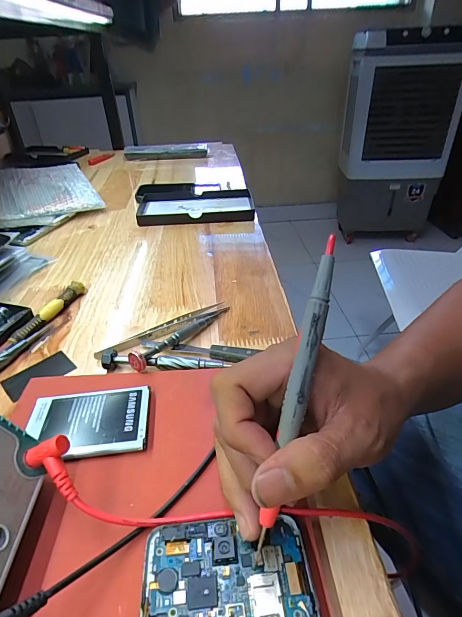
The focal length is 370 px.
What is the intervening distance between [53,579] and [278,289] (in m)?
0.305

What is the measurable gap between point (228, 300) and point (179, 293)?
5.5 centimetres

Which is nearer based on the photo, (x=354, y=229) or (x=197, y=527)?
(x=197, y=527)

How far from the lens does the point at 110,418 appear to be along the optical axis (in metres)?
0.249

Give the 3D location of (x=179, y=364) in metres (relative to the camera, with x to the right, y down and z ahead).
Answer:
(-0.041, 0.044, 0.300)

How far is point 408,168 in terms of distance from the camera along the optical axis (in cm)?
201.3

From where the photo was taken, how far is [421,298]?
3.876 ft

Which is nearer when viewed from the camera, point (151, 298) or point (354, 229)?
point (151, 298)

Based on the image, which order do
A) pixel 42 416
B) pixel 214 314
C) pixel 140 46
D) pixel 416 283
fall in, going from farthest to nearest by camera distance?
pixel 140 46 → pixel 416 283 → pixel 214 314 → pixel 42 416

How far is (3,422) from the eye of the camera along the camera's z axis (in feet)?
0.645

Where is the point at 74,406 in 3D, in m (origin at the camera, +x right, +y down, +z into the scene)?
(-0.108, 0.068, 0.258)

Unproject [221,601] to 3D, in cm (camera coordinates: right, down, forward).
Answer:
(-0.4, 13.0, 16.6)

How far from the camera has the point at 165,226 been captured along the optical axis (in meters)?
0.557

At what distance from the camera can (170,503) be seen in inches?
8.10

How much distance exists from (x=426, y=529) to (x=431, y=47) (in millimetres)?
2114

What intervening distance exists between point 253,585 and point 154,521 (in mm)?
58

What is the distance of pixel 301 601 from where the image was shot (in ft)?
0.544

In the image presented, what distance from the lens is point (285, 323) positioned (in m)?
0.356

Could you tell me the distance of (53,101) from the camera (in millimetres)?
1734

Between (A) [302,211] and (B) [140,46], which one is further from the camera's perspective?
(A) [302,211]

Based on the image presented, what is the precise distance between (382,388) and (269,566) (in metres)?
0.105

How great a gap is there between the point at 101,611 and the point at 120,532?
32mm

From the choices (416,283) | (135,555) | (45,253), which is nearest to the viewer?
(135,555)
